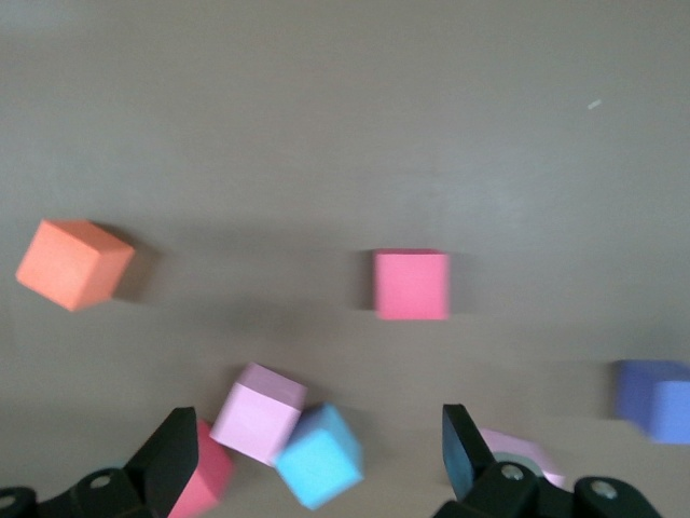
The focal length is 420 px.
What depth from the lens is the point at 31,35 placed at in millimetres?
419

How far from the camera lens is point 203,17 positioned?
413 mm

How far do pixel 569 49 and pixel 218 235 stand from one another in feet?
1.305

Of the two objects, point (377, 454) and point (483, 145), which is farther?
point (377, 454)

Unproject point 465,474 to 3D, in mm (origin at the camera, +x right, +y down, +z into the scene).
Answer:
(34, 62, 120)

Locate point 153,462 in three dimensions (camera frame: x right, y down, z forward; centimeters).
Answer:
(-5.4, 5.6, 11.4)

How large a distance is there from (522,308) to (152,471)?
395 millimetres

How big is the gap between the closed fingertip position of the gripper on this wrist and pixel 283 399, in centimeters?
24.8

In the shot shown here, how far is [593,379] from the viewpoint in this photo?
17.19 inches

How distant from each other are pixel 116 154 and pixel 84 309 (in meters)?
0.167

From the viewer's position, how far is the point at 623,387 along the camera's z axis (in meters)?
0.425

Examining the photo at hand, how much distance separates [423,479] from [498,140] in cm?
36.8

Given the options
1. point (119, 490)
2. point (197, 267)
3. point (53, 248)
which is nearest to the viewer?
point (119, 490)

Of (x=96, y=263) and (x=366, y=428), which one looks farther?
(x=366, y=428)

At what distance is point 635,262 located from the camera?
0.424 m

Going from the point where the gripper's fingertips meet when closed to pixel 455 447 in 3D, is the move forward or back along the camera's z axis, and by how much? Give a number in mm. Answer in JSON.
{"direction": "back", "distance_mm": 33}

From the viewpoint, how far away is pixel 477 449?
0.117 m

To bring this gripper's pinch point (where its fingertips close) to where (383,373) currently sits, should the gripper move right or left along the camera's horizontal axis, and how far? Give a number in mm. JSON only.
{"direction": "right", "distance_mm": 49}

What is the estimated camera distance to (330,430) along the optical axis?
40.6cm

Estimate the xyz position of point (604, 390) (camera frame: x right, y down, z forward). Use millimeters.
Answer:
(272, 137, 437)

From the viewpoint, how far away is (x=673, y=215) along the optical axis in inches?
16.47

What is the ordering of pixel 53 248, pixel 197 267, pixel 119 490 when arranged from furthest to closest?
1. pixel 197 267
2. pixel 53 248
3. pixel 119 490

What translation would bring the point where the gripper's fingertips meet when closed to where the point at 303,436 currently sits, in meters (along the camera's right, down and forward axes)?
(-0.032, 0.111, 0.239)

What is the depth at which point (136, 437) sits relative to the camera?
45.3 centimetres

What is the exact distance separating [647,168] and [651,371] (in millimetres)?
201

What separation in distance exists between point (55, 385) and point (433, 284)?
0.416 metres

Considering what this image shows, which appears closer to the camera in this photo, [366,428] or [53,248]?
[53,248]
